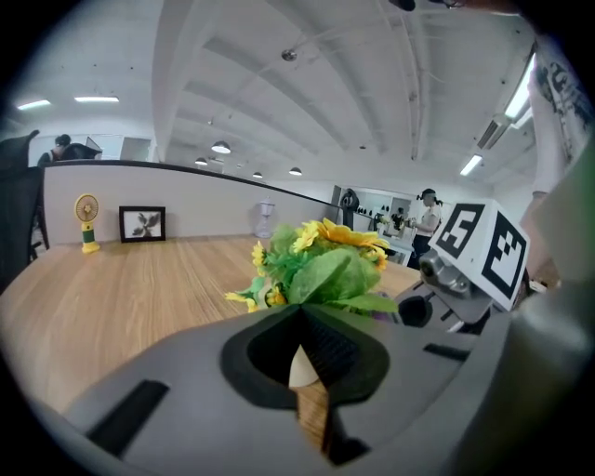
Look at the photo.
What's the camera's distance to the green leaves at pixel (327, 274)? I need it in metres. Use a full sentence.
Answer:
Relative to the camera, the green leaves at pixel (327, 274) sits at a depth of 0.1 m.
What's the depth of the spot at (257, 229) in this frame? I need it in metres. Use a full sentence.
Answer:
Along the camera's viewing axis, the spot at (257, 229) is 0.7 m out.
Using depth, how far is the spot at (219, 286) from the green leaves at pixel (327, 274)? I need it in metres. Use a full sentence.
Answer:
The vector from the spot at (219, 286) to the green leaves at pixel (327, 274) has a length of 0.2 m.
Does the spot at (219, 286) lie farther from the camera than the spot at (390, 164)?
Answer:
No.
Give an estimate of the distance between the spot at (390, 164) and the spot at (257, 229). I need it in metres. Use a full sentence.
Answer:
distance from the spot at (390, 164) to the spot at (257, 229) is roughly 5.4 m
